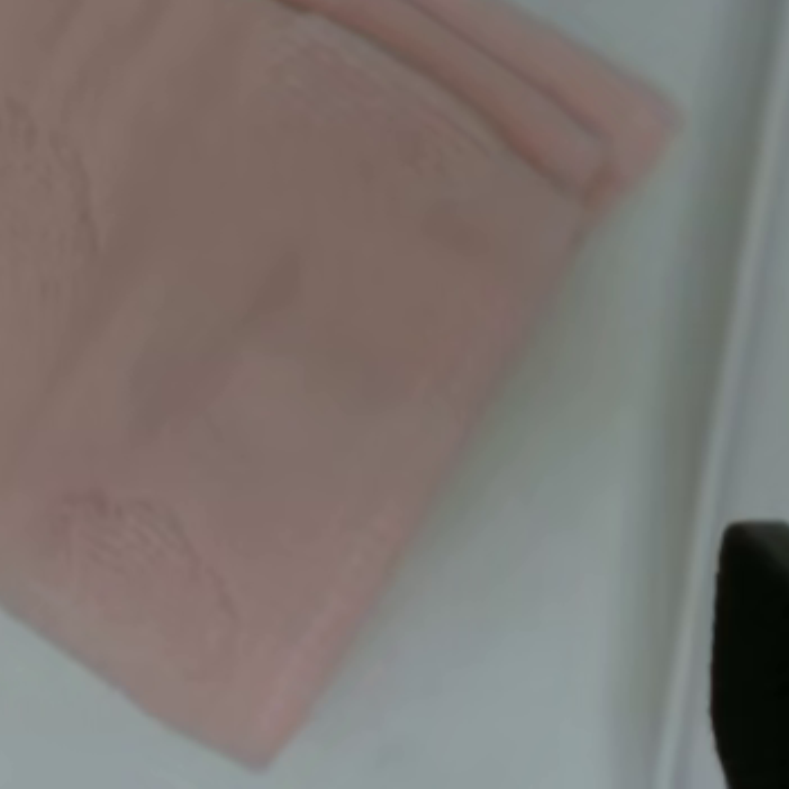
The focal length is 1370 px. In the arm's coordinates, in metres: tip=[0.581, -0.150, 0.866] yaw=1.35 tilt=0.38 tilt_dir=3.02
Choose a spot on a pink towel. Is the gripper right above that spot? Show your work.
Pink towel: at (59, 228)
Going straight down, the gripper lands at: (284, 430)
Gap right in the image ≈ -0.036 m
Gap up in the image ≈ 0.032 m
Image right, in the arm's axes = (cos(yaw), sin(yaw)) = (cos(1.35), sin(1.35)) = (0.219, 0.976)
Image up, in the arm's axes = (-sin(yaw), cos(yaw)) = (-0.976, 0.219)
Move = gap right * image right + gap up * image up = -0.036 * (0.219, 0.976) + 0.032 * (-0.976, 0.219) = (-0.039, -0.028) m
New position = tip + move = (0.581, -0.150) + (-0.039, -0.028) = (0.542, -0.178) m
Length of the move = sqrt((-0.039)^2 + (-0.028)^2) = 0.048 m
Lined up (within 0.02 m)? 0.048 >= 0.02, so no
